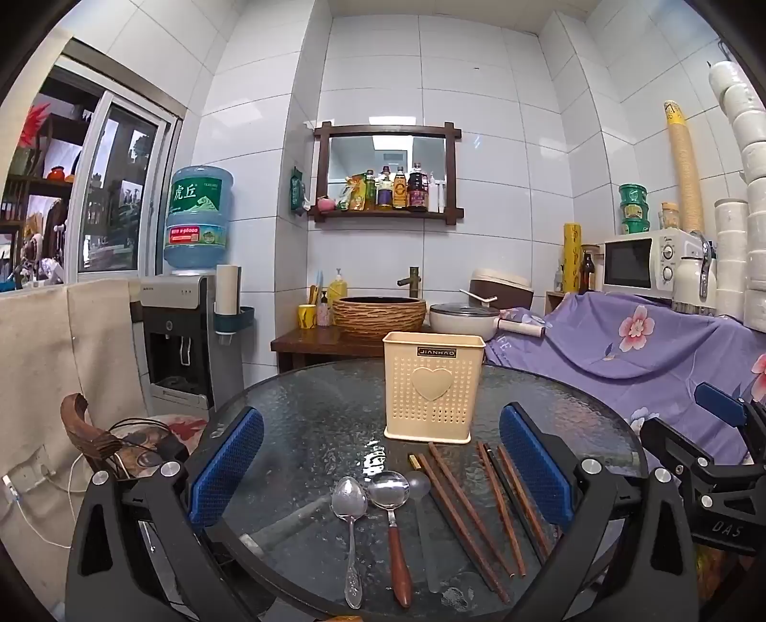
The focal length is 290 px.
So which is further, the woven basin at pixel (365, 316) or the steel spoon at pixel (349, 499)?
the woven basin

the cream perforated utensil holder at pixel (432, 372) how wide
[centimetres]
13 cm

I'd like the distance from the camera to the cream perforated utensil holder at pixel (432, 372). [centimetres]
40 cm

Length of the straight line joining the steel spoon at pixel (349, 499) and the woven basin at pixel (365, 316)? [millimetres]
818 mm

